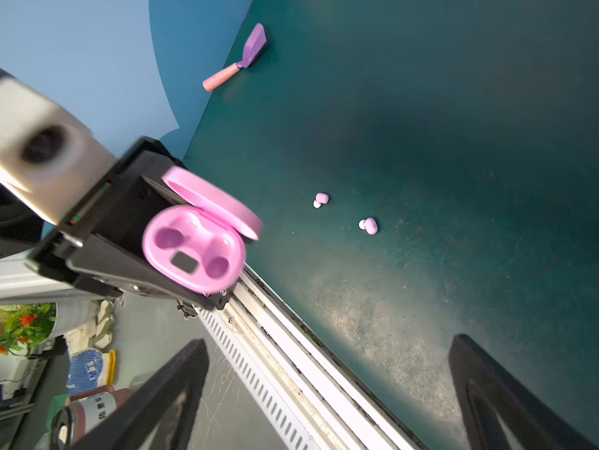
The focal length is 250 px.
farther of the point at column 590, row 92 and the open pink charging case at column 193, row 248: The point at column 590, row 92
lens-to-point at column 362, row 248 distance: 354 mm
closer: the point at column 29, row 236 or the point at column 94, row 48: The point at column 29, row 236
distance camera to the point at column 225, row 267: 149 mm
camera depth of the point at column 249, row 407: 428 mm
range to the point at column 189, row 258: 144 mm
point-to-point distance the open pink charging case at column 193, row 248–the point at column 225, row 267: 20 mm
